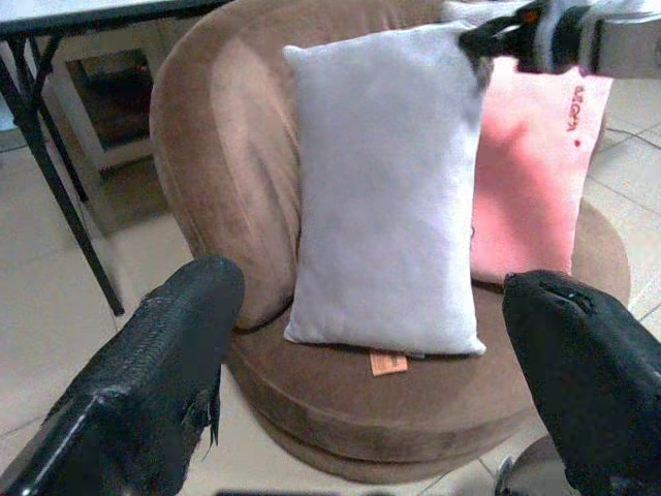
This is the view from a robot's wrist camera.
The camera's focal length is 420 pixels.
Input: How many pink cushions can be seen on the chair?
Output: There is one pink cushion on the chair.
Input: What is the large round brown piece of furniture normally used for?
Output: It is normally used for sitting on.
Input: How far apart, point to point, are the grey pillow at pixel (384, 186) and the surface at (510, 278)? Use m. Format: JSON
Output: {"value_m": 0.430}
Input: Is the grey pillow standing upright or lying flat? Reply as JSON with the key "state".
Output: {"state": "upright"}
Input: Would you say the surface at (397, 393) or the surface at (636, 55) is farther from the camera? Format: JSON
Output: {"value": "surface at (397, 393)"}
